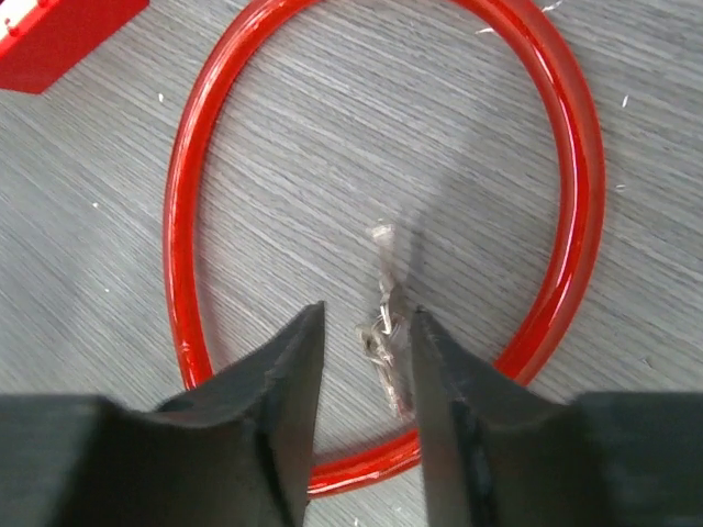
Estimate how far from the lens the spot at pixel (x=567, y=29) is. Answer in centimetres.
around 14.1 centimetres
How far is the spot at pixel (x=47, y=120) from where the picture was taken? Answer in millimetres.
around 266 millimetres
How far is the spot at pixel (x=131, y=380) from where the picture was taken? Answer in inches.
around 10.3 inches
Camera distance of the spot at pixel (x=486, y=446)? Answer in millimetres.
around 60 millimetres
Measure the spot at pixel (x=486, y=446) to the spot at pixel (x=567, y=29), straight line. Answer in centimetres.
around 13.4 centimetres
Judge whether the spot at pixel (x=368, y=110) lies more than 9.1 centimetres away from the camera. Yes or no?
yes
